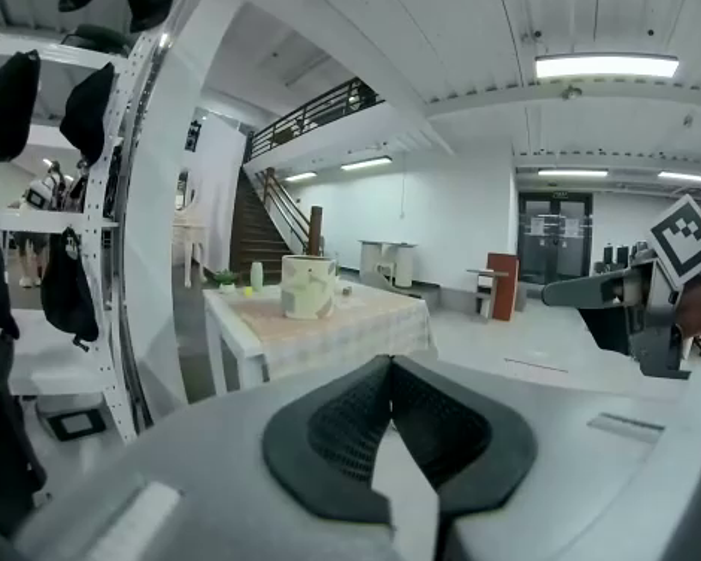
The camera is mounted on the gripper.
Q1. What is the depth value of pixel column 225, row 169?
A1. Relative to the camera, pixel column 225, row 169 sits at a depth of 2.85 m.

Q2. Of pixel column 409, row 327 and pixel column 554, row 164, which lies nearer to the camera?
A2. Out of pixel column 409, row 327 and pixel column 554, row 164, closest to the camera is pixel column 409, row 327.

Q3. From the camera, how far is pixel column 554, row 327?
A3. In camera coordinates, pixel column 554, row 327 has a depth of 2.44 m.

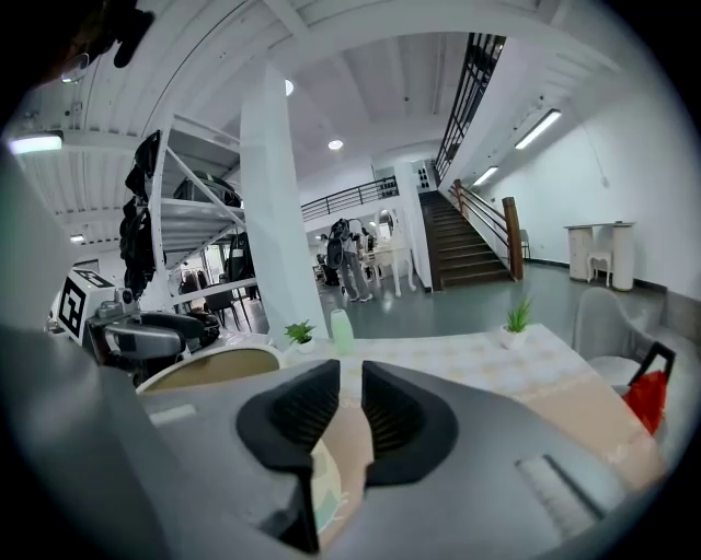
Q4. What is the depth value of pixel column 250, row 352?
A4. Relative to the camera, pixel column 250, row 352 sits at a depth of 0.17 m.

Q5. Of pixel column 401, row 310 and pixel column 463, row 255, which lies nearer to the camera?
A5. Out of pixel column 401, row 310 and pixel column 463, row 255, closest to the camera is pixel column 401, row 310.

Q6. From the camera, how far is pixel column 240, row 236?
A6. In camera coordinates, pixel column 240, row 236 has a depth of 0.85 m.

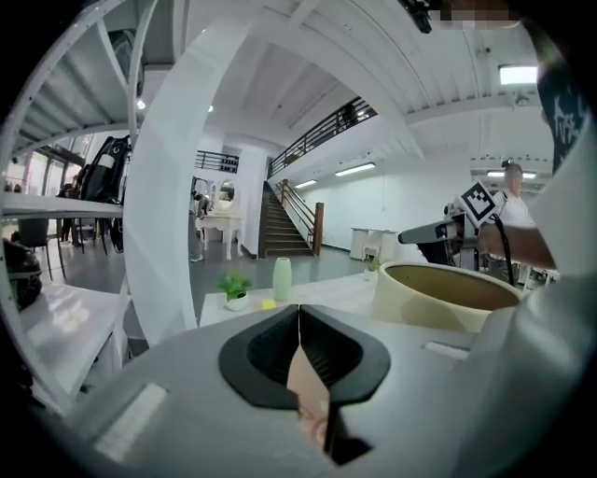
Q7. What is the depth value of pixel column 284, row 235?
A7. Relative to the camera, pixel column 284, row 235 sits at a depth of 3.62 m.

Q8. Of pixel column 292, row 167 and pixel column 306, row 248, which lies nearer to the camera?
A8. Out of pixel column 292, row 167 and pixel column 306, row 248, closest to the camera is pixel column 306, row 248.

Q9. From the camera, how far is pixel column 329, row 214?
A9. In camera coordinates, pixel column 329, row 214 has a depth of 4.58 m.

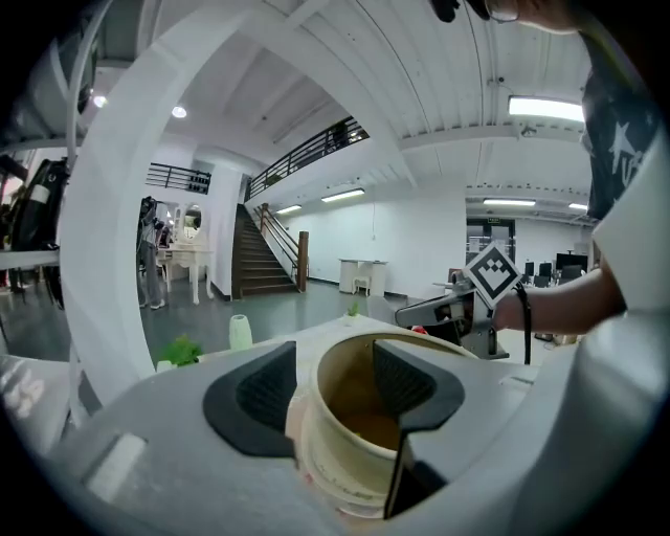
Q10. What is the depth value of pixel column 339, row 143?
A10. Relative to the camera, pixel column 339, row 143 sits at a depth of 2.92 m.

Q11. Of pixel column 188, row 222 and pixel column 321, row 141, which lies nearer to the camera?
A11. Out of pixel column 188, row 222 and pixel column 321, row 141, closest to the camera is pixel column 188, row 222.

Q12. From the camera, how far is pixel column 337, row 260?
A12. In camera coordinates, pixel column 337, row 260 has a depth of 4.20 m.

